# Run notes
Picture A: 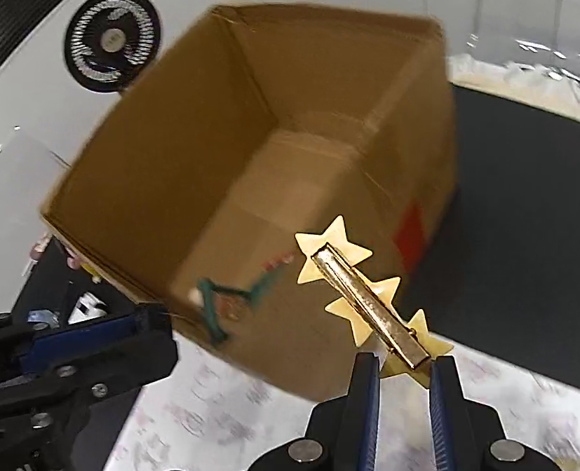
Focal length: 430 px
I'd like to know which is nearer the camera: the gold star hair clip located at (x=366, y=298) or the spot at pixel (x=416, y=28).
The gold star hair clip located at (x=366, y=298)

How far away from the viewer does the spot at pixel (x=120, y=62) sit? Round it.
87 cm

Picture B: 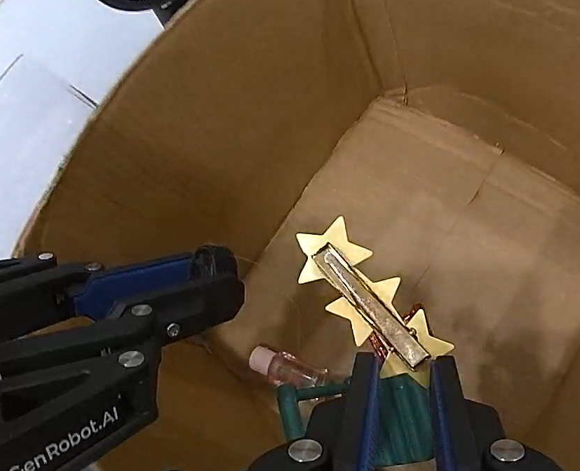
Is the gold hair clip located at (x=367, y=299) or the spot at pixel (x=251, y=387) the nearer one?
The gold hair clip located at (x=367, y=299)

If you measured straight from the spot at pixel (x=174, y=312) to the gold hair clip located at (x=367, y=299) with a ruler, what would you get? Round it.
6 cm

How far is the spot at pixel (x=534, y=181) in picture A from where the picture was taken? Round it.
43 cm

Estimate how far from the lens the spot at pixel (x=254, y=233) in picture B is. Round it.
36 cm

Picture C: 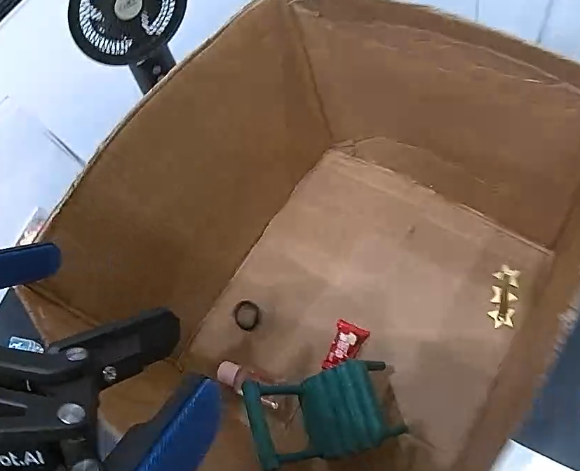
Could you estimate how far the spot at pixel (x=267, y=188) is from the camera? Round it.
42 cm

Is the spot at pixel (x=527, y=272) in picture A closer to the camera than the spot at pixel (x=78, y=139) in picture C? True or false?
True

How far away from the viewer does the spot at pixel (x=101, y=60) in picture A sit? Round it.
83 cm

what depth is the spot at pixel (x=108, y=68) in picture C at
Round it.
125 cm

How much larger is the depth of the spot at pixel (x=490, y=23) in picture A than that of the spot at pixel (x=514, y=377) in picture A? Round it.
55 cm

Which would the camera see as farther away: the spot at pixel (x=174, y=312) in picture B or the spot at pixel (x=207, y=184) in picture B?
The spot at pixel (x=207, y=184) in picture B

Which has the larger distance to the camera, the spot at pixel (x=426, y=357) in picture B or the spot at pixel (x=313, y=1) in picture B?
The spot at pixel (x=313, y=1) in picture B

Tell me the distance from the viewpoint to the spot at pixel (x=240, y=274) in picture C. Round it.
43 cm

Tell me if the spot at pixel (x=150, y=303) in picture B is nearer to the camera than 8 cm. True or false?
False

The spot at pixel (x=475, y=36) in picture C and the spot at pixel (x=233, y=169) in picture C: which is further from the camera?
The spot at pixel (x=233, y=169) in picture C

